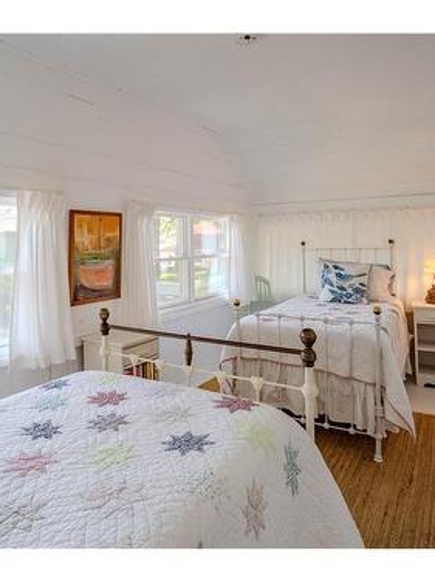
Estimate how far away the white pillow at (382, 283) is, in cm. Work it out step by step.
Opposite edges: (380, 265), (380, 302)
Actual span ≈ 35.5 cm
Span in pixels = 302 - 265 = 37 px
Focal length ≈ 430 px
Distance = focal length × actual span / span in pixels = 430 × 35.5 / 37 = 412.6 cm
